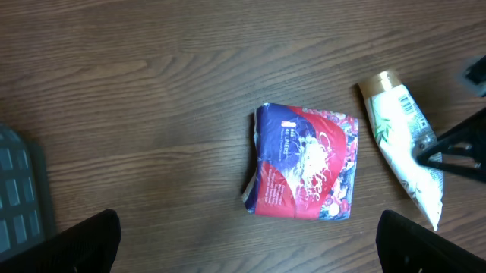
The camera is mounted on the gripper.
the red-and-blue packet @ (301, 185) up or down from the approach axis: down
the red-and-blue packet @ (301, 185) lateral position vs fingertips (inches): 2.5 to the right
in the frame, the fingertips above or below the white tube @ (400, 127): below
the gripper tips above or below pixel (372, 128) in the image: below
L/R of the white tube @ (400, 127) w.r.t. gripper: right
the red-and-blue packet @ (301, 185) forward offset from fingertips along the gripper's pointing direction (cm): 15.7
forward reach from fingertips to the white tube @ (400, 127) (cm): 21.8
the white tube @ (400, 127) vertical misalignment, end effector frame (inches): 2.2 down
